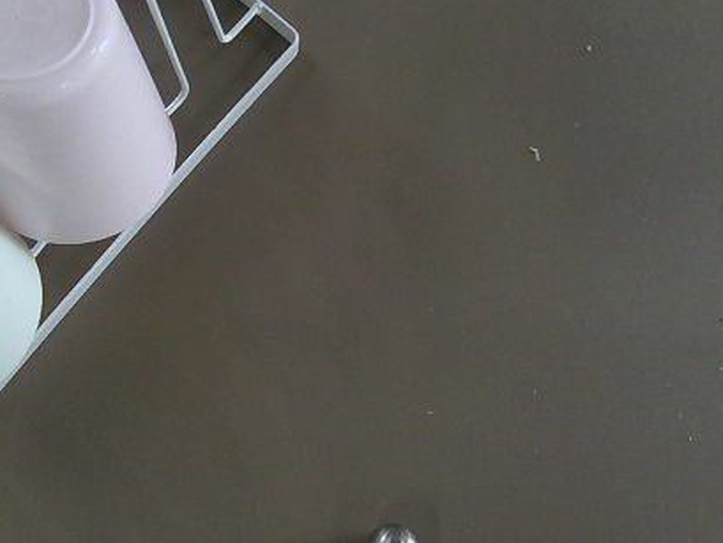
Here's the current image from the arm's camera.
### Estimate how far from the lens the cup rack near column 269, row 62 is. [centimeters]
40.6

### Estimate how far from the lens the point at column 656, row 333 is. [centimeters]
40.9

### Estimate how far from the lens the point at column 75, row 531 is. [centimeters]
36.2

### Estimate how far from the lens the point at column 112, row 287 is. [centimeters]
38.1

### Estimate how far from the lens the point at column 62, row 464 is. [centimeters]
36.6

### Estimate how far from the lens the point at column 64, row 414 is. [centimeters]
36.9

